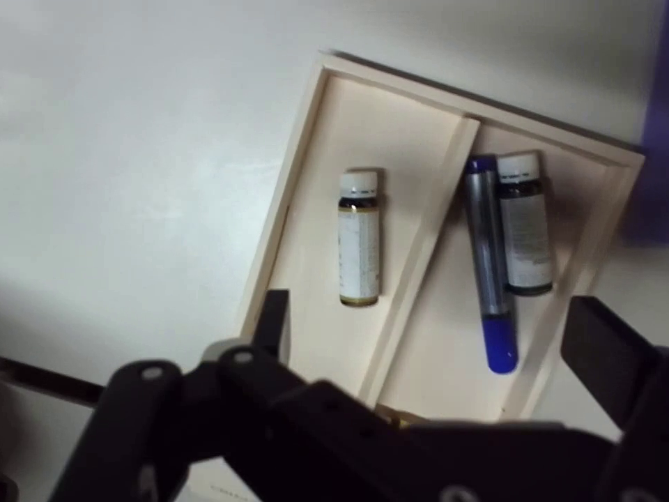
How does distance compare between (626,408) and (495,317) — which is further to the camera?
(495,317)

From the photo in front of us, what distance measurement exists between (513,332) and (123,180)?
0.861ft

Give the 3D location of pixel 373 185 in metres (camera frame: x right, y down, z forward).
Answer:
(0.022, -0.038, 0.297)

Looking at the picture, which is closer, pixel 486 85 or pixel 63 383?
pixel 486 85

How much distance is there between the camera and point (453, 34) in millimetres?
287

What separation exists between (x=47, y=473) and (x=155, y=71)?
0.308 m

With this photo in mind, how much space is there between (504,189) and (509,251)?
3.5cm

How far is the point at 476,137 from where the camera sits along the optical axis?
29.1 cm

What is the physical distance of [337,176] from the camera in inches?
12.20

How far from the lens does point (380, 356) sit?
1.061 feet

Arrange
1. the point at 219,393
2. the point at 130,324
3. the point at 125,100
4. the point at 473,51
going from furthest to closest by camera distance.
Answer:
the point at 130,324
the point at 125,100
the point at 473,51
the point at 219,393

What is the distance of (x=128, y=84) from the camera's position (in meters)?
0.316

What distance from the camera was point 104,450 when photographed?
86 mm

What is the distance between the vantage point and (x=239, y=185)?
12.69 inches

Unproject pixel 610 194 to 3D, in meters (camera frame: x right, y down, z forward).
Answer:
(0.156, -0.032, 0.289)

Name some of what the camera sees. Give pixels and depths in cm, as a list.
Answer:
- bottle [525, 226]: 28.4 cm
- blue-capped pen [486, 252]: 29.2 cm

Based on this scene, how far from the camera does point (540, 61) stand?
11.19 inches

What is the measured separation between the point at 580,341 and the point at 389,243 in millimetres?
170
